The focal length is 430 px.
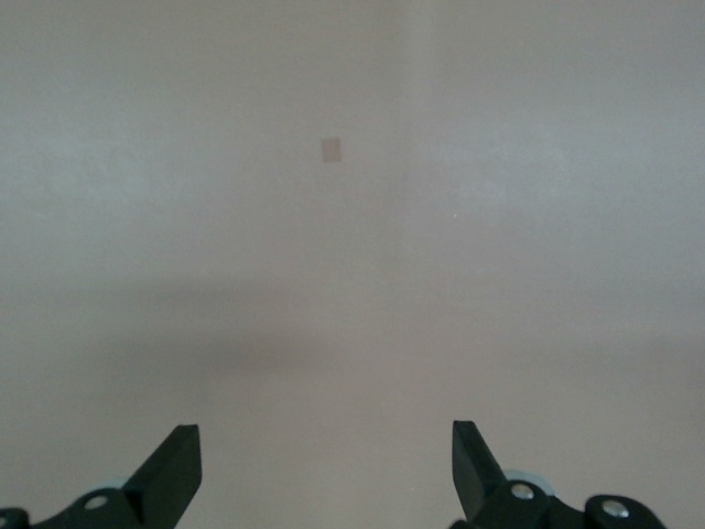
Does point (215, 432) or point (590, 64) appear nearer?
point (590, 64)

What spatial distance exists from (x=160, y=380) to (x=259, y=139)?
0.35 meters

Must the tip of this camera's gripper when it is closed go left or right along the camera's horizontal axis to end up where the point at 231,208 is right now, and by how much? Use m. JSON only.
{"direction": "left", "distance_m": 0.148}

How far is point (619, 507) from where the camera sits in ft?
0.31

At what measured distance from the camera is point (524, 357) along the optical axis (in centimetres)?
56.8

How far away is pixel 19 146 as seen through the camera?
533 millimetres

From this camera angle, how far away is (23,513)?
10.3 cm

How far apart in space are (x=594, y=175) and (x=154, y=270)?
576mm

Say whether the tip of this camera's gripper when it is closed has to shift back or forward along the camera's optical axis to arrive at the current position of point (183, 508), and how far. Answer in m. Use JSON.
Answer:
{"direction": "back", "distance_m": 0.030}

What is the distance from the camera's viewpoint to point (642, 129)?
52.6cm

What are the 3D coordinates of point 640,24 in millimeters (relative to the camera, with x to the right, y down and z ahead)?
(342, -294, 510)

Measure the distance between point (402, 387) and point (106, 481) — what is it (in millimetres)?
435

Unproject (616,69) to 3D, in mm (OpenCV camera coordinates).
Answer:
(318, -244, 517)

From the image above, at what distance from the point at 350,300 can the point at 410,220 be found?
128 millimetres

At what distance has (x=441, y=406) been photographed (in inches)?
22.76

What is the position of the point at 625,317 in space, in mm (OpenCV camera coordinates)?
(356, 64, 559)

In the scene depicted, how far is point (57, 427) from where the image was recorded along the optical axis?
583 mm

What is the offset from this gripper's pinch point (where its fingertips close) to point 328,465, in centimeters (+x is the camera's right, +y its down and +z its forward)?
(-2.7, 21.0, 42.6)

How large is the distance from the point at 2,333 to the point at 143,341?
0.19m

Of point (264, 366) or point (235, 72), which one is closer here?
point (235, 72)

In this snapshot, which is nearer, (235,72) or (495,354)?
(235,72)

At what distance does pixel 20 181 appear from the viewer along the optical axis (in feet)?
1.77

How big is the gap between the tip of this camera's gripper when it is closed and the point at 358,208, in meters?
0.40

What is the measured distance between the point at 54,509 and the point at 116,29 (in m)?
0.65

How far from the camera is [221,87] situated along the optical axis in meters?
0.52
